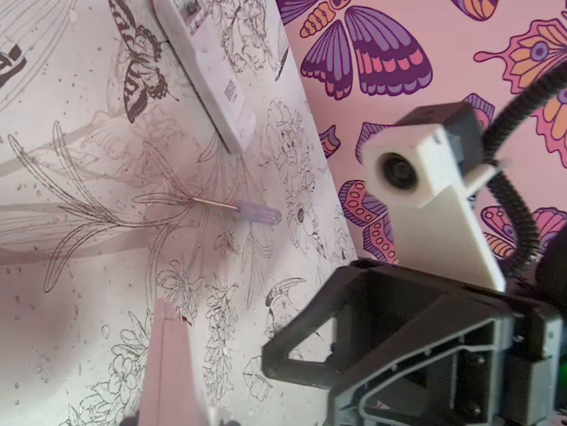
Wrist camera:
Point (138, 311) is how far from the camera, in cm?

approx. 22.9 cm

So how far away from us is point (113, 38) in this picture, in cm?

approx. 25.1 cm

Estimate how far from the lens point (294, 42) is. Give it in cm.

approx. 65.4 cm

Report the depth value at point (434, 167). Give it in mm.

approx. 205 mm

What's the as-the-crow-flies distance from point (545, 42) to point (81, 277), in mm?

approx. 614 mm

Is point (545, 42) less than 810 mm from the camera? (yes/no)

yes

